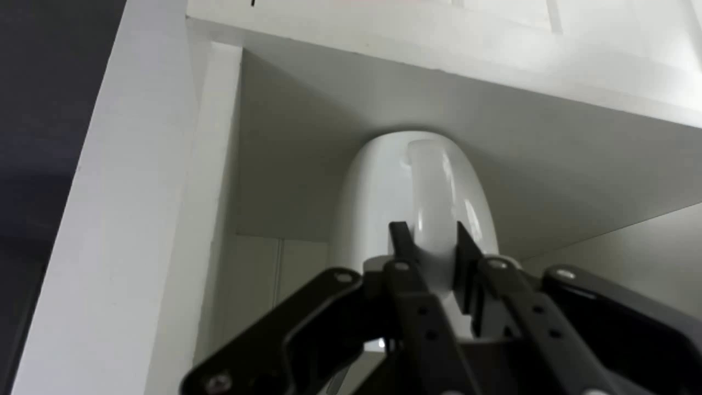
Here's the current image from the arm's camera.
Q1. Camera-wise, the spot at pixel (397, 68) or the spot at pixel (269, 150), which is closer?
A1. Of the two, the spot at pixel (397, 68) and the spot at pixel (269, 150), the one nearest the camera is the spot at pixel (397, 68).

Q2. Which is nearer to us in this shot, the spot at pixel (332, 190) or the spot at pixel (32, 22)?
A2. Between the spot at pixel (332, 190) and the spot at pixel (32, 22), the one that comes first in depth is the spot at pixel (332, 190).

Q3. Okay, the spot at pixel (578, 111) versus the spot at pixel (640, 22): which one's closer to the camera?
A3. In the depth comparison of the spot at pixel (578, 111) and the spot at pixel (640, 22), the closer one is the spot at pixel (578, 111).

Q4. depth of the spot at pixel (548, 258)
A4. The spot at pixel (548, 258) lies at roughly 0.451 m from the camera.

